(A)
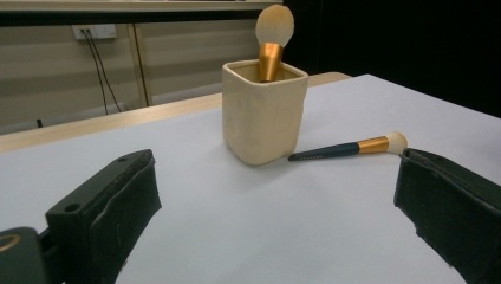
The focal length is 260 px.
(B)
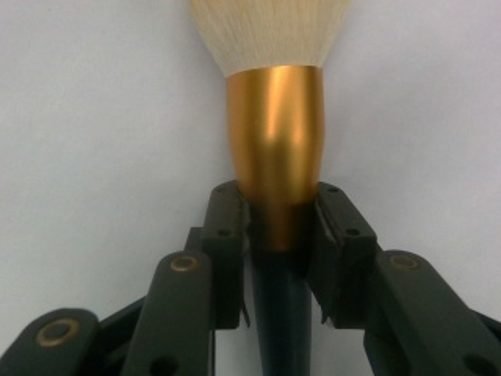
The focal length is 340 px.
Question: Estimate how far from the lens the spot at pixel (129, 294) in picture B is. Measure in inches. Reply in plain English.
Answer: Along the camera's viewing axis, the spot at pixel (129, 294) in picture B is 4.2 inches out.

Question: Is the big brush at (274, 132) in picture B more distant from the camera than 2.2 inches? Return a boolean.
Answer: true

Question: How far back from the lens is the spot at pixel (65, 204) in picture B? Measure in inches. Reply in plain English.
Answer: Relative to the camera, the spot at pixel (65, 204) in picture B sits at a depth of 4.1 inches.

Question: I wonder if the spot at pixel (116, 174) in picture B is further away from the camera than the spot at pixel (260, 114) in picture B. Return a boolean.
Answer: true

